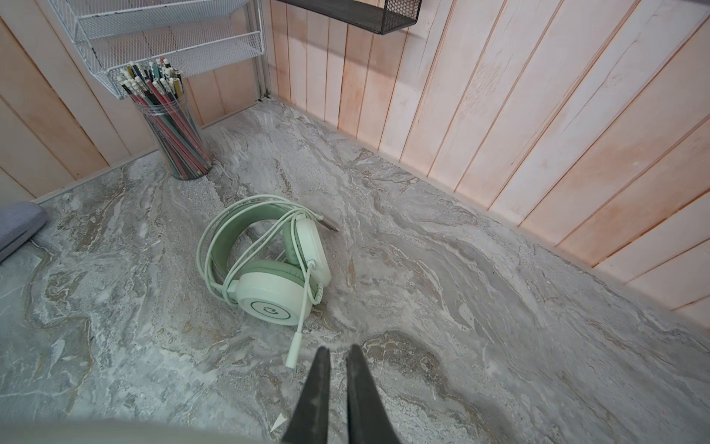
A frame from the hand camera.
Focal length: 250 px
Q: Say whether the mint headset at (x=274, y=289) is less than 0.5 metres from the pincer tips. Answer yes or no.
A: yes
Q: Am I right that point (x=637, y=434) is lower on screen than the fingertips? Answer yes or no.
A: yes
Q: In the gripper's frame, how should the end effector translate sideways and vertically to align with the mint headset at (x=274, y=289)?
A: 0.069 metres to the left / 0.109 metres down
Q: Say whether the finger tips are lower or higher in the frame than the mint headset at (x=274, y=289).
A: lower
